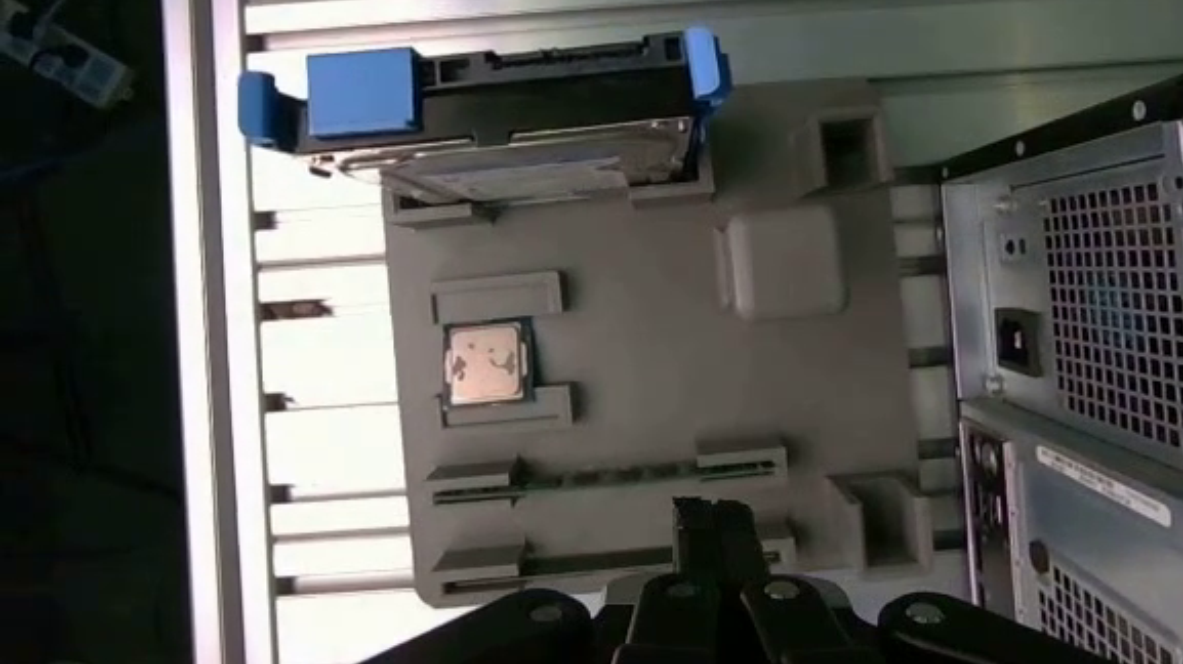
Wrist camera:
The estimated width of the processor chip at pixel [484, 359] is 0.034 m.
